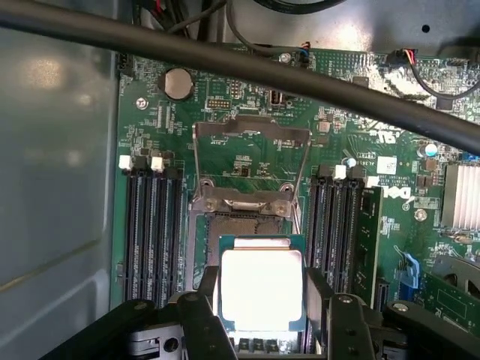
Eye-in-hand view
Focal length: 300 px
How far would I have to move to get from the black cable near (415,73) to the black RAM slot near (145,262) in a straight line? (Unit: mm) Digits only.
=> 214
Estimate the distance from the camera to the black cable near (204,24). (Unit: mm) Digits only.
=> 210
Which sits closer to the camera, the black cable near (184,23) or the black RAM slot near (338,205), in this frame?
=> black cable
